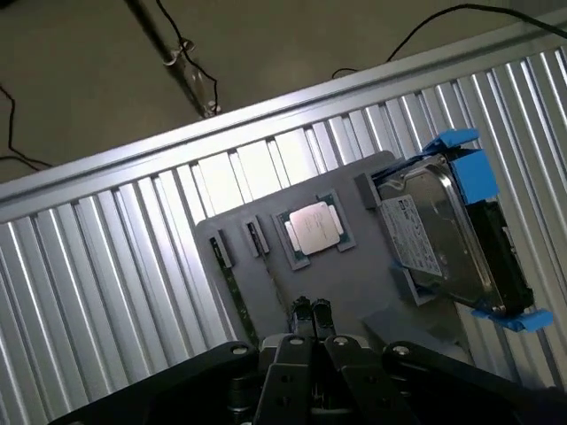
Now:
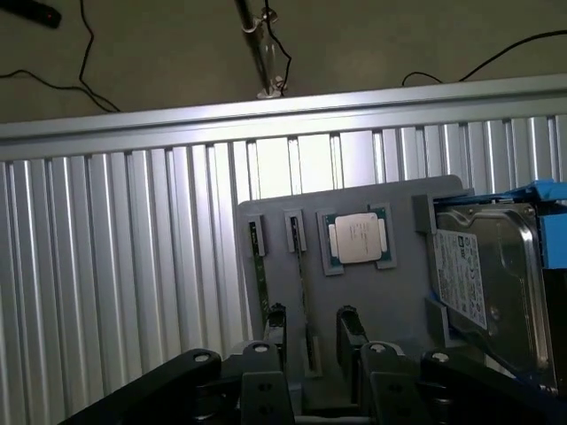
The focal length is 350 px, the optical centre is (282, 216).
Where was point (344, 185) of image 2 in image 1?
[290, 183]
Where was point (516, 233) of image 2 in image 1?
[438, 182]
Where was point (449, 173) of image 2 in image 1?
[381, 149]
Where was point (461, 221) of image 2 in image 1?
[397, 187]
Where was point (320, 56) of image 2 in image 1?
[246, 74]
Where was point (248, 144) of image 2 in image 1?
[192, 167]
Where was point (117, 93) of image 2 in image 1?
[53, 152]
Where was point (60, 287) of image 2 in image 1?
[34, 353]
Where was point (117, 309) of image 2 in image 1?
[99, 359]
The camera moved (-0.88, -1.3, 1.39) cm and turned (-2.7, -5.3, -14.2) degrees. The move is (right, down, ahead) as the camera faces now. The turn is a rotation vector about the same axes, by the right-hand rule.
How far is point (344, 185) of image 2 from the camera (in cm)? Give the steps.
Same point in image 1: (290, 183)
Lens distortion: small
With the camera's turn undone = (290, 183) rotated by (2.7, 5.3, 14.2) degrees = (332, 173)
Disparity in x = 332 - 344 = -12 px
Pixels from centre = 332 - 282 = 50 px
Depth = (focal length × move right - pixels from centre × move ahead) / disparity = (350 × (-0.88) - 50 × 1.39) / (-12) = (-308 - 69.5) / (-12) = -377.5 / (-12) = 31.5 cm
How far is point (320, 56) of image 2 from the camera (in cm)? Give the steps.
Same point in image 1: (246, 74)
Lens distortion: small
With the camera's turn undone = (246, 74) rotated by (2.7, 5.3, 14.2) degrees = (316, 54)
Disparity in x = 316 - 320 = -4 px, too small to triangulate
Depth ≈ 113.0 cm
